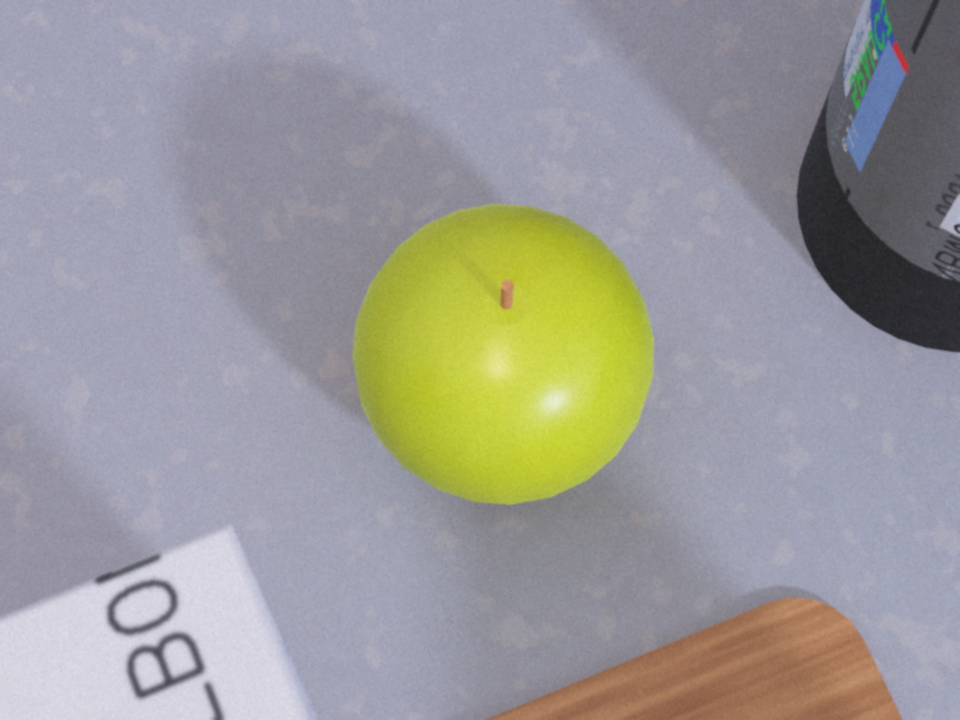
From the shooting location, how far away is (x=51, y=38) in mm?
477

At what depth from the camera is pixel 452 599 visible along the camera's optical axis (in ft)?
1.410

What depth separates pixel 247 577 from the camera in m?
0.216

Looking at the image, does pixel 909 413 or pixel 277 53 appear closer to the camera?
pixel 909 413

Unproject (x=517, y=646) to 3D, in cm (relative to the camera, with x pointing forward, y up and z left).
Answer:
(42.6, -6.4, -0.8)

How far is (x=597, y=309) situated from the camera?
393 millimetres

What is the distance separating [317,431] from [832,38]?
164 mm

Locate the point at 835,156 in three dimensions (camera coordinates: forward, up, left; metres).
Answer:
(0.419, 0.045, -0.079)

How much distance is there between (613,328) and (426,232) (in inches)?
1.80

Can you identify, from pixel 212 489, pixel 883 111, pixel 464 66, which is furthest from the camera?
pixel 464 66

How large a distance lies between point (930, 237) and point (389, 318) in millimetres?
115

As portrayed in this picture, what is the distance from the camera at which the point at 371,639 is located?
16.79 inches

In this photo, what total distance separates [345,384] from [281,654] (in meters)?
0.235

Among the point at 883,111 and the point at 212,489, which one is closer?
the point at 883,111

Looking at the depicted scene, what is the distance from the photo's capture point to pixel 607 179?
0.465 meters

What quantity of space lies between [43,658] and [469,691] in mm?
219

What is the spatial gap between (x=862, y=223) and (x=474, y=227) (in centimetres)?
8.8

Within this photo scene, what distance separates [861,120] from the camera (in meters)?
0.396

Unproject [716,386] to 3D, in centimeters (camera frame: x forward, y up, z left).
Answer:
(44.7, -0.6, -5.6)

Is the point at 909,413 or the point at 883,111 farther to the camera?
the point at 909,413

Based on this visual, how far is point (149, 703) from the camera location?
210 mm

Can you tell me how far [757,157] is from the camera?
0.467 m

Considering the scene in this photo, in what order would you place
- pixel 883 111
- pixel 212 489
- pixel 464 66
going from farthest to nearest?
pixel 464 66 > pixel 212 489 > pixel 883 111
